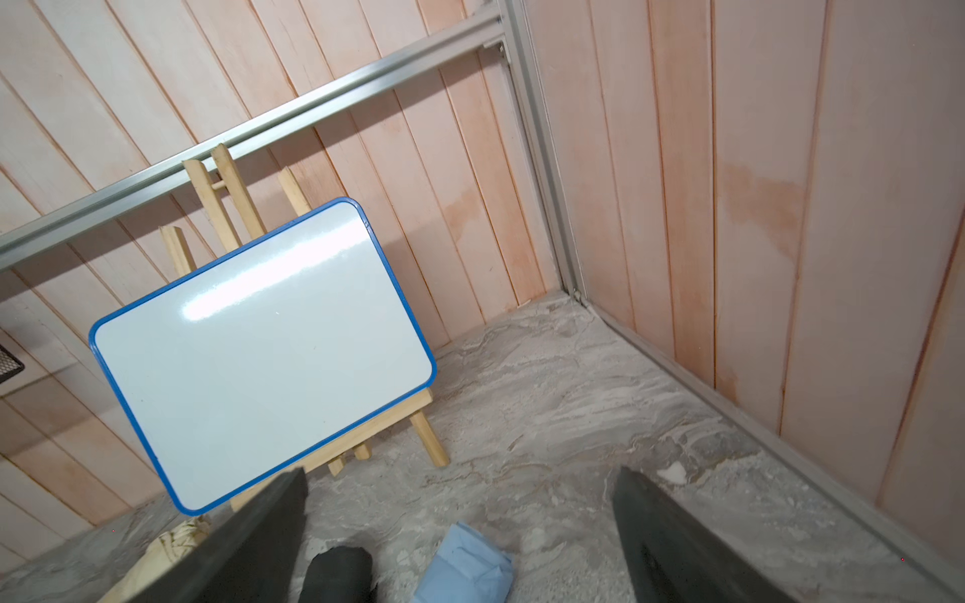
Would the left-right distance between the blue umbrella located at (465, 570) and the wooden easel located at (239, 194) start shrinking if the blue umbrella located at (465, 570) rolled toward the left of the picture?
Yes
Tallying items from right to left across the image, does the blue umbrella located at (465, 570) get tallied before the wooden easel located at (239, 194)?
Yes
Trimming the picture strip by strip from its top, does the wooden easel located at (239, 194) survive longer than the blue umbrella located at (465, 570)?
No
